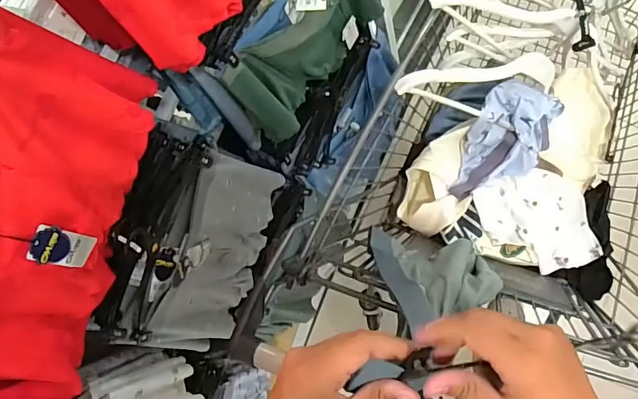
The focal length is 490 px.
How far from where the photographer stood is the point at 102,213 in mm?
495

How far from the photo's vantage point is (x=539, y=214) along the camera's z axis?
0.751 metres

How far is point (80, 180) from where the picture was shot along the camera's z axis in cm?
43.7

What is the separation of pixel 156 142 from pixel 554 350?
564 millimetres

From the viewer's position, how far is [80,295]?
48.8cm

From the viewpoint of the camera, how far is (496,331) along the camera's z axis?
25.9 centimetres

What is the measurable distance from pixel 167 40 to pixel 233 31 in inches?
6.32

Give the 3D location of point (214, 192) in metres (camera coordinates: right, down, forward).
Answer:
(-0.148, -0.012, 0.676)

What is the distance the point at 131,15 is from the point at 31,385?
381 mm

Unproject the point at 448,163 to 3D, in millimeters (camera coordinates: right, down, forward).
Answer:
(215, -62, 798)

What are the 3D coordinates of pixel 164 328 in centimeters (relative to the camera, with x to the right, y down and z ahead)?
(-23.1, 17.4, 66.0)

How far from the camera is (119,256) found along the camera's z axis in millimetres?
576

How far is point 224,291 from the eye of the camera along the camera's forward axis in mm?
811

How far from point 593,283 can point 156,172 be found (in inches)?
27.50

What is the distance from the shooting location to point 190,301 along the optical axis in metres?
0.712

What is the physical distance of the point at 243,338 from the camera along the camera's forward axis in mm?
482
